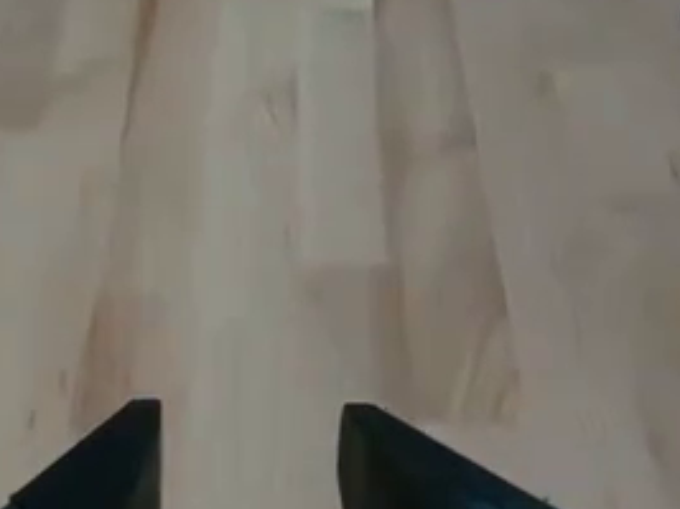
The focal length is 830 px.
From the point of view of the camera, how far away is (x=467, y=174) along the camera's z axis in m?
0.446

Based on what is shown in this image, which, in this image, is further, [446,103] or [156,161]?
[446,103]

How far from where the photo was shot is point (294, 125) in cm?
45.5

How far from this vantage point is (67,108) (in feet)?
1.464

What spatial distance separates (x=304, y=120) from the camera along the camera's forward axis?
45.8 centimetres

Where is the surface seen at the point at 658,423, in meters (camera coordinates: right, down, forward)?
(0.131, 0.072, 0.371)

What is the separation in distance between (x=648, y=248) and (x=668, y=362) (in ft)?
0.209

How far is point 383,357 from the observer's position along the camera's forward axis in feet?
1.225

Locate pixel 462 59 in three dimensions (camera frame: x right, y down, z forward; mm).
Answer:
(67, -111, 502)

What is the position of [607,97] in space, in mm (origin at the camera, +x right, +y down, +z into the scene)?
(143, -85, 493)

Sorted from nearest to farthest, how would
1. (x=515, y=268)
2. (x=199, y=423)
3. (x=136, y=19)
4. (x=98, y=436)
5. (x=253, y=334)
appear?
(x=98, y=436), (x=199, y=423), (x=253, y=334), (x=515, y=268), (x=136, y=19)

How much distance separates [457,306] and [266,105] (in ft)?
0.517

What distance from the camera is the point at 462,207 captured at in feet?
1.418

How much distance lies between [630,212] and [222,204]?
20.2 cm

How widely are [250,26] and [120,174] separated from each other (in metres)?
0.139

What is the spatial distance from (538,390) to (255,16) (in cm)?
28.0

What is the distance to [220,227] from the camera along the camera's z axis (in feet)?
1.335

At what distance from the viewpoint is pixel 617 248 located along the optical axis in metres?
0.427

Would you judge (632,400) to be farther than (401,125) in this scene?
No

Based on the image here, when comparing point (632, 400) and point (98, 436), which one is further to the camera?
point (632, 400)

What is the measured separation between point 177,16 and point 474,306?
0.843 ft

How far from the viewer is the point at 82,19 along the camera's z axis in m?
0.495

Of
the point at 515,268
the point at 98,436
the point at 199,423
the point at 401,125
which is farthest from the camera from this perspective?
the point at 401,125
